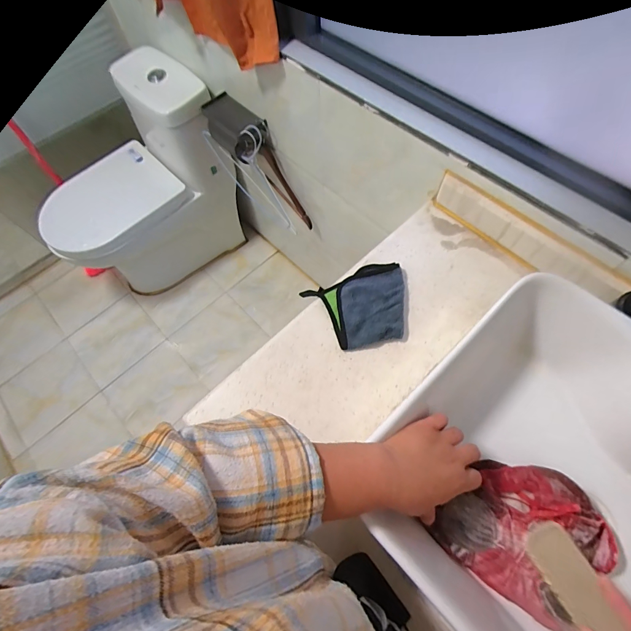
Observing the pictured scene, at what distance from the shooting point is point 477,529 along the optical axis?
369 millimetres

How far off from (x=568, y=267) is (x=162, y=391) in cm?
129.0

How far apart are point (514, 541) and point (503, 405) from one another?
157 mm

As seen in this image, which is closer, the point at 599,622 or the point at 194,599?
the point at 194,599

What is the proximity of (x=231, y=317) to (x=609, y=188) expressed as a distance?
1180 millimetres

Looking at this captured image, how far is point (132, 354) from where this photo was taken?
4.427 ft

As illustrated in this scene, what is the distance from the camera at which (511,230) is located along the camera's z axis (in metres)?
0.552

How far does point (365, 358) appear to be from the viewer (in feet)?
1.697

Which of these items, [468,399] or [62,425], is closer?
[468,399]

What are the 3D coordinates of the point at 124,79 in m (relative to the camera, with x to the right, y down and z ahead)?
(-0.564, -0.696, 1.015)

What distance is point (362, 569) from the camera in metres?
0.378

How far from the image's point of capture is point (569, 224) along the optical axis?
49.4cm

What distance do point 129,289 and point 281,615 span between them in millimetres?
1500

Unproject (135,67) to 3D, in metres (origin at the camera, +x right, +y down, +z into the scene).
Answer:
(-0.519, -0.716, 0.995)

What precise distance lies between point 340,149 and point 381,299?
0.417 metres

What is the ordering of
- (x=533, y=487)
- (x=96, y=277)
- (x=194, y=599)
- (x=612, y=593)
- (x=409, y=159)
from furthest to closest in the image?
(x=96, y=277), (x=409, y=159), (x=533, y=487), (x=612, y=593), (x=194, y=599)

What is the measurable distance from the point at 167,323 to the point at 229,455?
1.242 metres

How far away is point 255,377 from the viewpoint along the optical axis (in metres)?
0.515

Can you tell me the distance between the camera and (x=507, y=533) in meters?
0.370

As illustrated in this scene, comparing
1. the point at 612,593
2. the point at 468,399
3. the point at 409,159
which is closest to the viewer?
the point at 612,593

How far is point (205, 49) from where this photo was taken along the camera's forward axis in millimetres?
929

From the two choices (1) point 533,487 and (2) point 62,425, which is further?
(2) point 62,425

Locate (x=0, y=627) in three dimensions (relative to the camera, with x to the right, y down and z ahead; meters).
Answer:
(-0.114, 0.113, 0.125)
